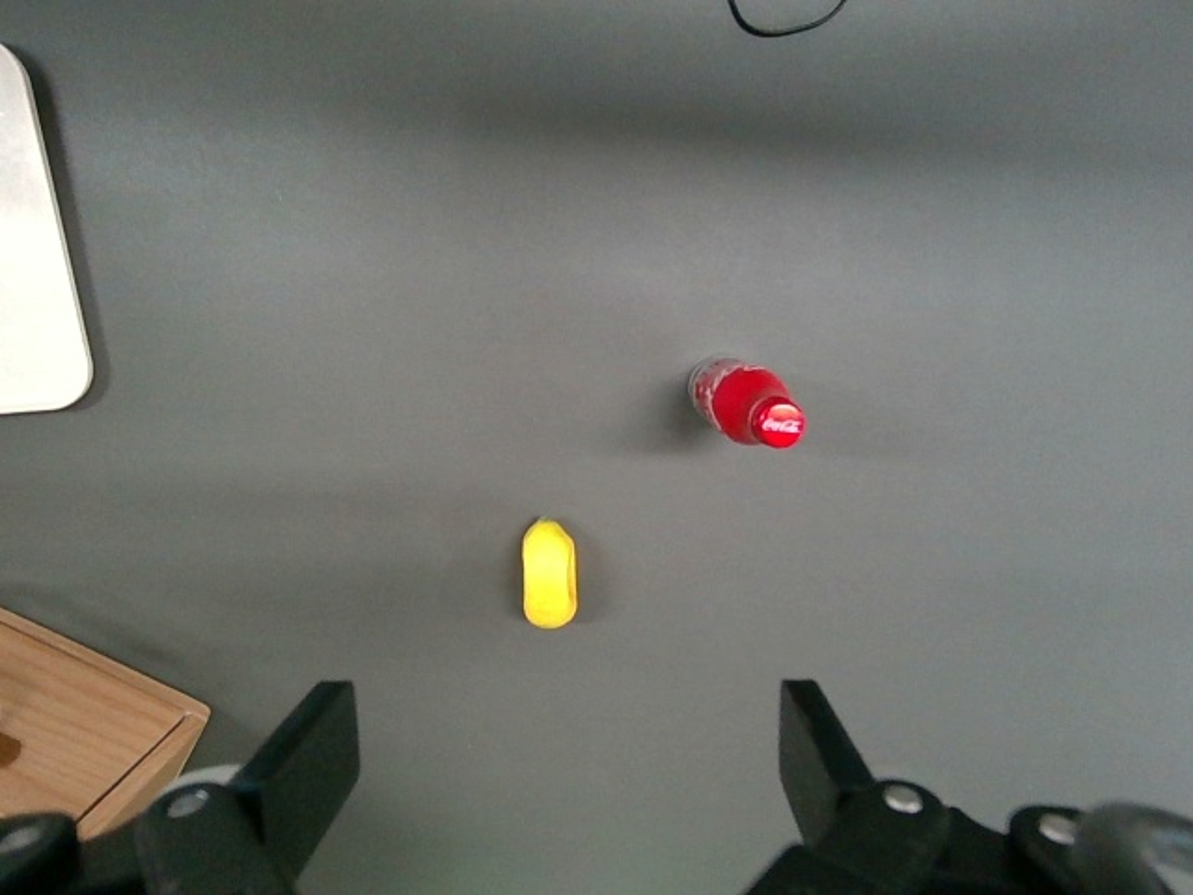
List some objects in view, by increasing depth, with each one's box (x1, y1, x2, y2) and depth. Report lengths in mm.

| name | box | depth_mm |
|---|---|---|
| red Coca-Cola bottle | [690, 358, 805, 449] | 467 |
| yellow block | [522, 518, 578, 628] | 579 |

